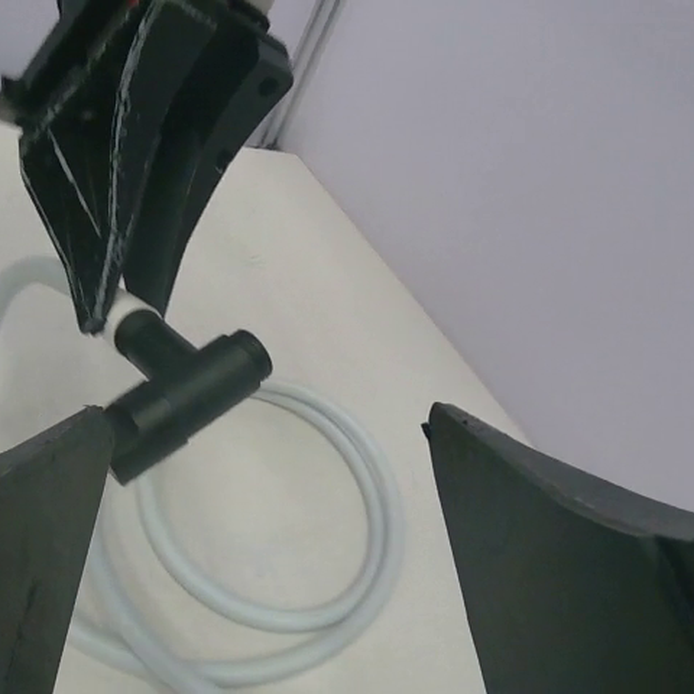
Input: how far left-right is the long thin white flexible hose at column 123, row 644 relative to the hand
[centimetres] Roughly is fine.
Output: 9 centimetres to the left.
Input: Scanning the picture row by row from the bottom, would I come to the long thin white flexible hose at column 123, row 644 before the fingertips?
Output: Yes.
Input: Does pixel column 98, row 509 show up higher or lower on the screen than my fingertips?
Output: Lower.
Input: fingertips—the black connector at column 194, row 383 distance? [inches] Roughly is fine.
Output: 2 inches.
